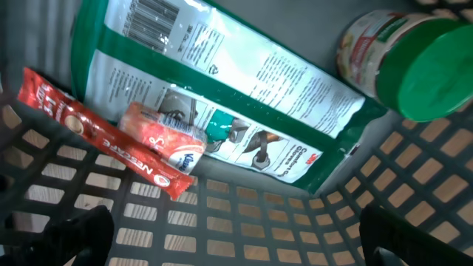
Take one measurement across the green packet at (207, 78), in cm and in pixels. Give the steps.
Physical size ≈ 28.6 cm
Edge pixels: (73, 31), (361, 132)
Size in pixels = √((361 - 73)² + (132 - 31)²) = 305 px
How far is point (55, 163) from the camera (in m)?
0.196
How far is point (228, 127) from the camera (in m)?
0.237
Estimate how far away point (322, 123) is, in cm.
24.9
